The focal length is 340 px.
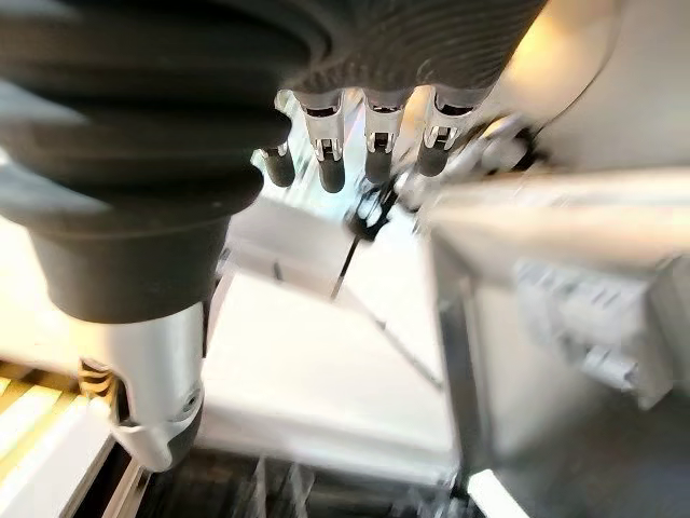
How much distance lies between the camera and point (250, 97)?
63mm

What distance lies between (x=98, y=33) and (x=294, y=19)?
3.3cm

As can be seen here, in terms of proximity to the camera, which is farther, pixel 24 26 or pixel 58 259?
pixel 58 259

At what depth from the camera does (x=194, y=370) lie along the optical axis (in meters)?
0.11

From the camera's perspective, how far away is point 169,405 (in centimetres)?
10.9

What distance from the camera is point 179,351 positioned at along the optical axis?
9.7 centimetres

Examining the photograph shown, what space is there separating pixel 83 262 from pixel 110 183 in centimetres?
2.1

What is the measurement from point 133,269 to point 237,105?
4.1 cm

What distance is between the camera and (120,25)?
0.04 meters

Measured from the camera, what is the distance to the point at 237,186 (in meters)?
0.07

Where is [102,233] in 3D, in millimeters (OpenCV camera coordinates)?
(-40, -7, 61)

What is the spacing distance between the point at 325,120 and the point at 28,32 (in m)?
0.13

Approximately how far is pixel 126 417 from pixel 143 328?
0.04 m

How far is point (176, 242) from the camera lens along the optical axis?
0.07m

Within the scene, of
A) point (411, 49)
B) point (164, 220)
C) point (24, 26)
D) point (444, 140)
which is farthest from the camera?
point (444, 140)

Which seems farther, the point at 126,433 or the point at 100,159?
the point at 126,433

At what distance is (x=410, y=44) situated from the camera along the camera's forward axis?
0.292 ft

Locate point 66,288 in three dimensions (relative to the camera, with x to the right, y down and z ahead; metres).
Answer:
(-0.057, 0.003, 0.075)

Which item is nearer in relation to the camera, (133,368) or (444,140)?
(133,368)

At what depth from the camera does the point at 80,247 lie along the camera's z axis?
67 millimetres

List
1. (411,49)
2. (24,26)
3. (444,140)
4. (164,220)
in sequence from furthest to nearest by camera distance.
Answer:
1. (444,140)
2. (411,49)
3. (164,220)
4. (24,26)

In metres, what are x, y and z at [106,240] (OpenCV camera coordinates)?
(-0.043, -0.007, 0.066)

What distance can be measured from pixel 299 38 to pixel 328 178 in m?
0.14
